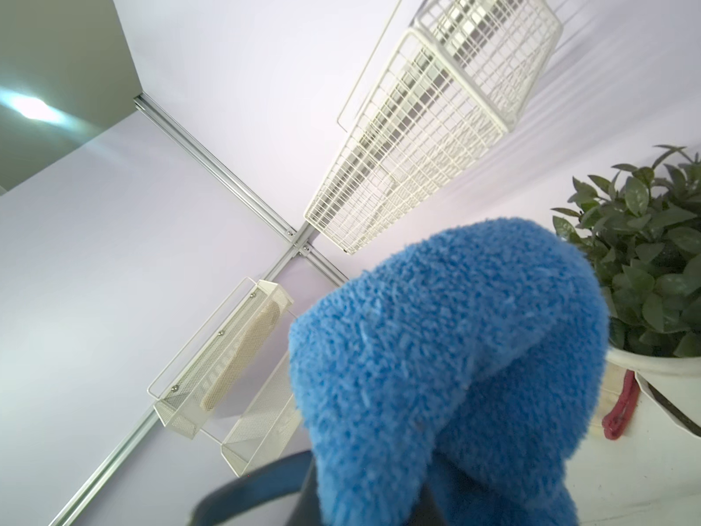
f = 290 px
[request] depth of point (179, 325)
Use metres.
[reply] 0.738
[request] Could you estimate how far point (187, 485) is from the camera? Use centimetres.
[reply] 67.5
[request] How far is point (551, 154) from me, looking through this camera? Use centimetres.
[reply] 33.2
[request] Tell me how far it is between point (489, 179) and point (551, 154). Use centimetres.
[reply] 8.1
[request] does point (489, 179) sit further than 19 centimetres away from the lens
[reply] Yes
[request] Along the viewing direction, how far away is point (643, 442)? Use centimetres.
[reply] 27.9
